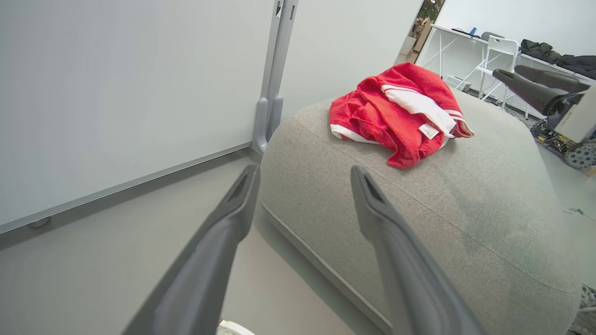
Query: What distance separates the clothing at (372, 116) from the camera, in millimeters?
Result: 371 mm.
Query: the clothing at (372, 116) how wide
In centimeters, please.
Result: 18.6 cm.
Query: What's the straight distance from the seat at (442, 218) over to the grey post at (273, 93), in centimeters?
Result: 58.6 cm.
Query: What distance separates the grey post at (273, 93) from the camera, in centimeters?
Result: 73.5 cm.
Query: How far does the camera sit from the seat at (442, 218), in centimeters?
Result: 31.8 cm.
